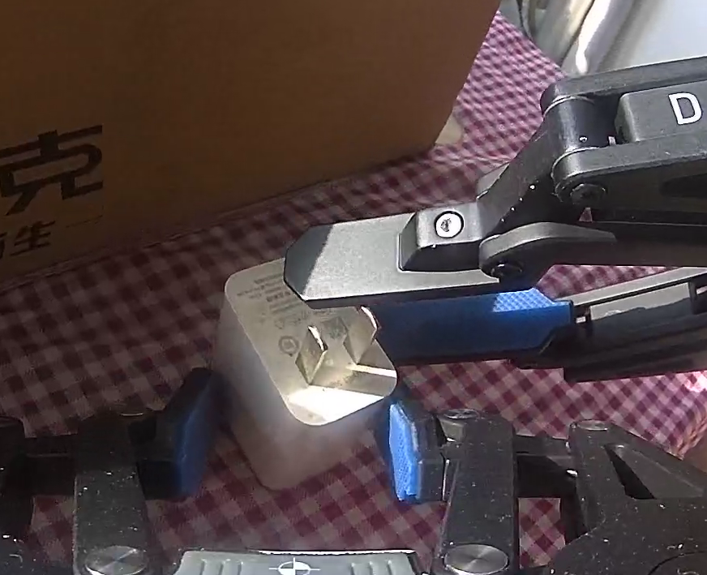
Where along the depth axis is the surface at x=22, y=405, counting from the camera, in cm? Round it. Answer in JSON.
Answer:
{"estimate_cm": 14}
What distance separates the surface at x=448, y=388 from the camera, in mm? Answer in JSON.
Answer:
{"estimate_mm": 187}
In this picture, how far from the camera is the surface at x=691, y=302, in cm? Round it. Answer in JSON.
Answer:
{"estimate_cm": 14}
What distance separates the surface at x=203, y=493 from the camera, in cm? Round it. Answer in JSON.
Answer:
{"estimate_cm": 15}
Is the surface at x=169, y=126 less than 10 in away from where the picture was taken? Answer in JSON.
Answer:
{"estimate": true}
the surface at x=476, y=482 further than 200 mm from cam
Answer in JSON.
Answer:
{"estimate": false}
